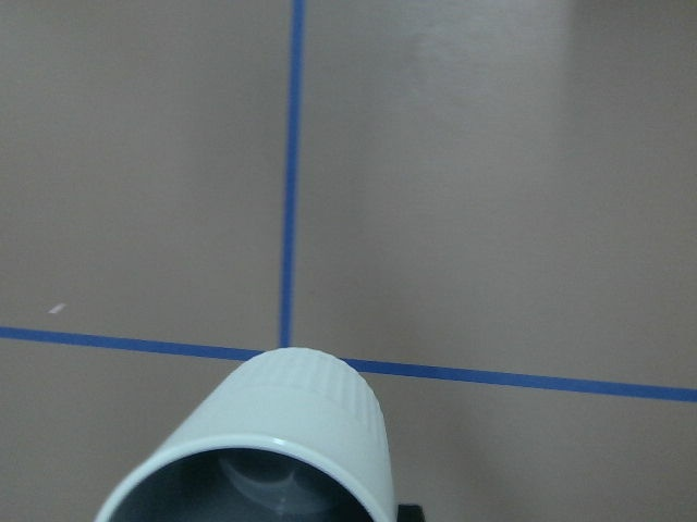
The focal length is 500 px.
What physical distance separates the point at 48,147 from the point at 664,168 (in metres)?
0.497

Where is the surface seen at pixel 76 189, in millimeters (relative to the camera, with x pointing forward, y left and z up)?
(430, 233, 60)

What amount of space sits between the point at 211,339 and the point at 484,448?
0.241 m

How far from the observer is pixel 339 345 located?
413mm

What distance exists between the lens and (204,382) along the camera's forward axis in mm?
429

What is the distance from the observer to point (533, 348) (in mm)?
395

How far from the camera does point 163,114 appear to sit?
41.6 centimetres

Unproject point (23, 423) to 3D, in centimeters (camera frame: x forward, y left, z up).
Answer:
(45.2, 29.4, -14.8)

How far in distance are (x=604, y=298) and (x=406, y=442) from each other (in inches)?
7.61

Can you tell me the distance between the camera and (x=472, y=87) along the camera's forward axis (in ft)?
1.267

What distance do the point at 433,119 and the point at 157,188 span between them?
0.234m

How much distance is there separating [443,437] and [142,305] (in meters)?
0.276

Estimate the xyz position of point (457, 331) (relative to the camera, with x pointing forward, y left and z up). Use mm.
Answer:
(401, -86, -57)

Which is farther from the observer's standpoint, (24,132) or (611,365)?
(24,132)

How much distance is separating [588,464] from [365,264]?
0.781ft

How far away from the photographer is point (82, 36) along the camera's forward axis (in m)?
0.420

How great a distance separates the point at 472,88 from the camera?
1.268ft

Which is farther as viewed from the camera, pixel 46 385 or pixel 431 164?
pixel 46 385

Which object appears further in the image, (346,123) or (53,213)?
(53,213)

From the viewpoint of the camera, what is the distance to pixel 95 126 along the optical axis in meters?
0.424

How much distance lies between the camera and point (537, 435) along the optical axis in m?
0.401
